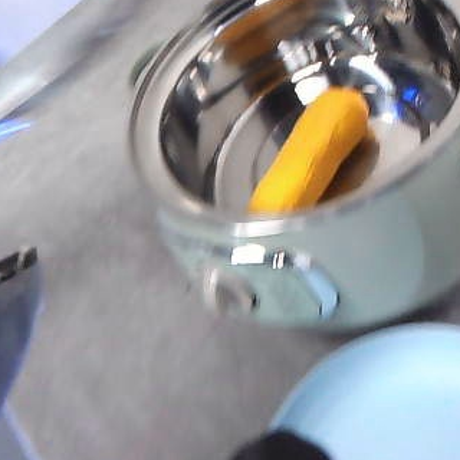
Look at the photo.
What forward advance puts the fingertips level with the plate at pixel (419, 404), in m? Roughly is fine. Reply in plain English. Along the gripper's pointing direction, the plate at pixel (419, 404) lies ahead of the fingertips by 0.18 m.
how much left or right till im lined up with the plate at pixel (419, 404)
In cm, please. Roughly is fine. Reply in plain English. Seen from the wrist camera, the plate at pixel (419, 404) is offset from the fingertips by 9 cm right.
